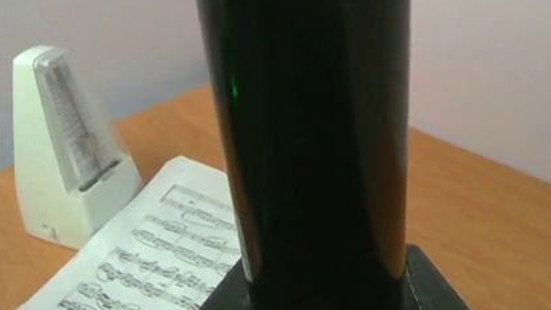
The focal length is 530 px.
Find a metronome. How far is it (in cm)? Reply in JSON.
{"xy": [61, 145], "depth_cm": 49.6}
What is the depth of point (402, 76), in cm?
6.0
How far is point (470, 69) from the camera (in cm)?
62.9
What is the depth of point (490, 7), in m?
0.58
